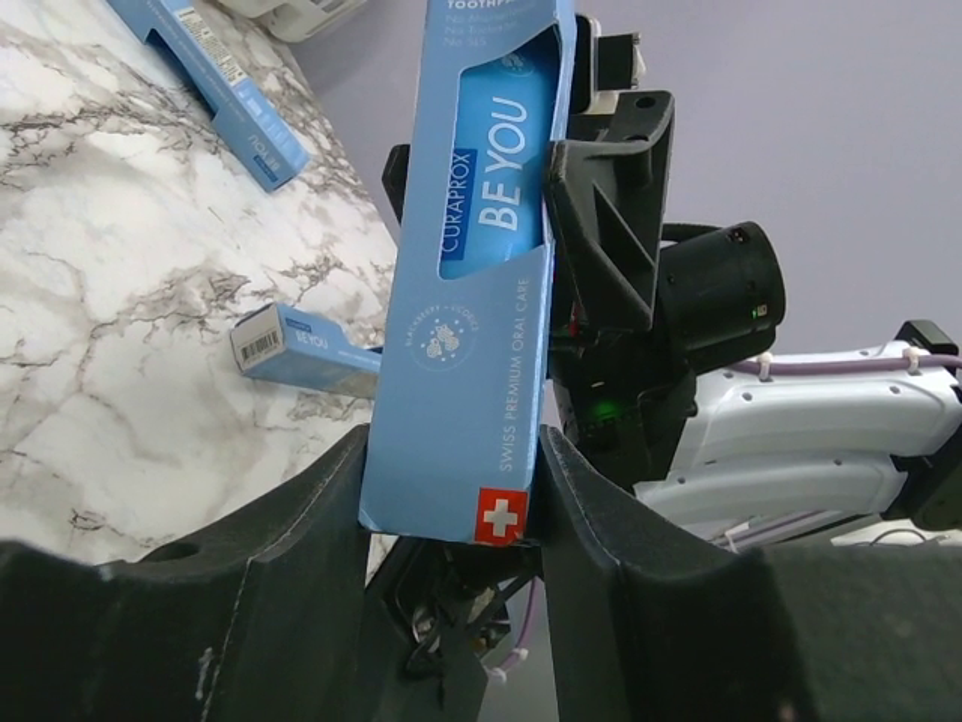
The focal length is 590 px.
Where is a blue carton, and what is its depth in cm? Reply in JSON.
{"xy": [453, 447], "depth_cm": 12.1}
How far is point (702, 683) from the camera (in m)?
0.03
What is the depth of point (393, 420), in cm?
12.5
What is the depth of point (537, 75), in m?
0.15
